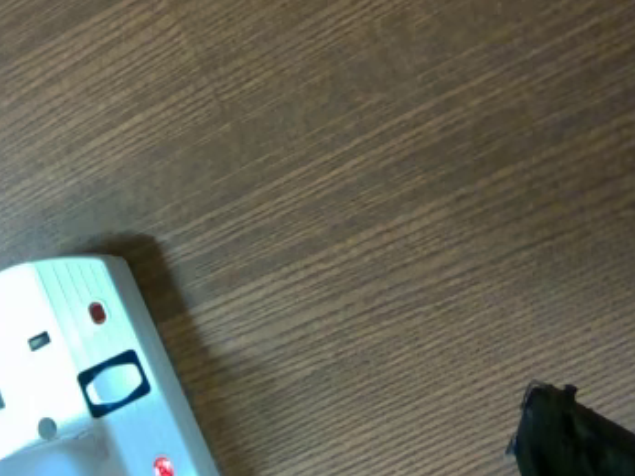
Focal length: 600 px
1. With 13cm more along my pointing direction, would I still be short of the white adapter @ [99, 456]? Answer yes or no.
No.
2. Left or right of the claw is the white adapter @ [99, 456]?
Left.
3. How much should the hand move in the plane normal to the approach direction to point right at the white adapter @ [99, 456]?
Left by 3.9cm; down by 6.7cm.
